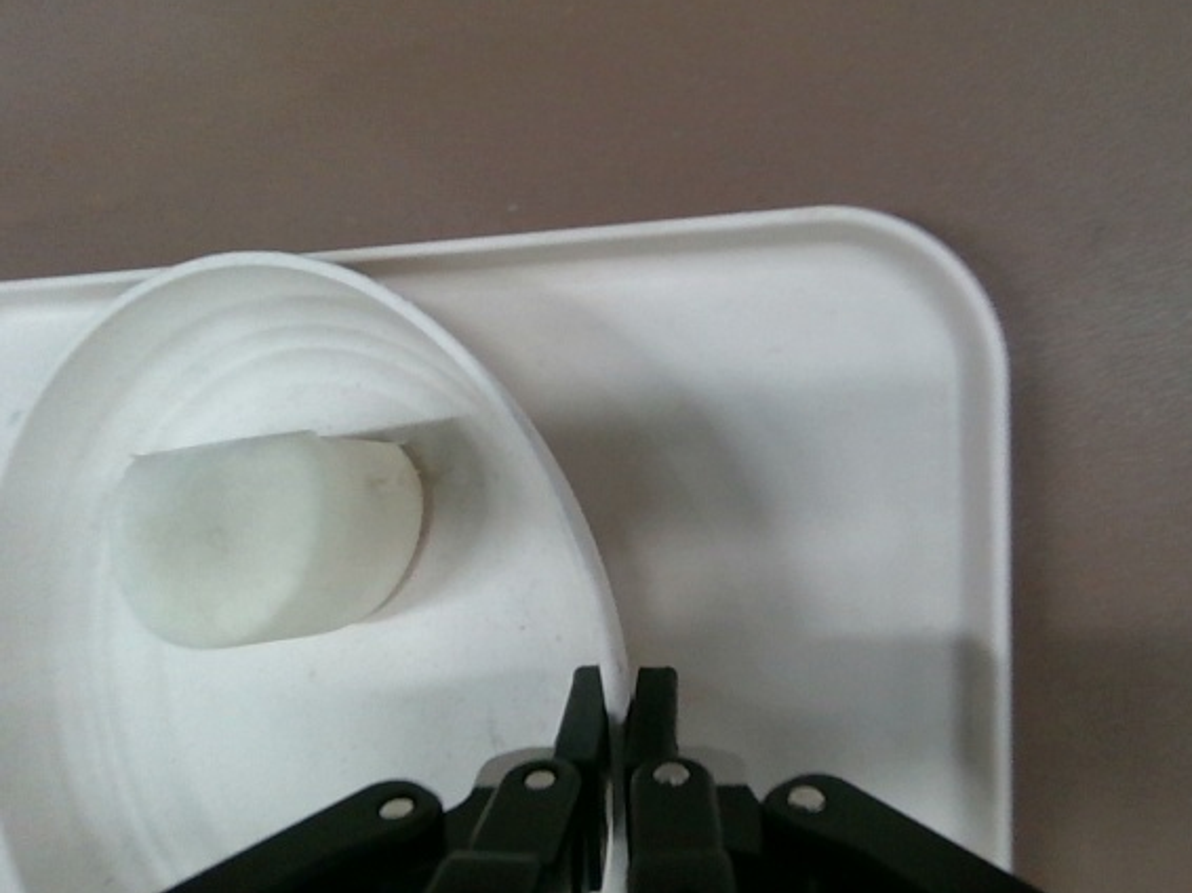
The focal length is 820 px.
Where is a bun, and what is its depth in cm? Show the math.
Location: (262, 533)
Edge pixels: (255, 437), (282, 639)
Apparent size = sqrt((282 - 255)^2 + (639 - 437)^2) = 204 px
Physical size: about 4.1 cm
Distance from the camera = focal length * physical size / apparent size = 820 * 4.1 / 204 = 16.5 cm
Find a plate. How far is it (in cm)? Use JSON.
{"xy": [506, 437], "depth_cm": 18.3}
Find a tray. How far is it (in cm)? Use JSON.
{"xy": [845, 458], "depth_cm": 16.9}
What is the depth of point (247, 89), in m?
0.214
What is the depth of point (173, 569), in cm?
15.4
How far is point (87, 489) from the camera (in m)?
0.206
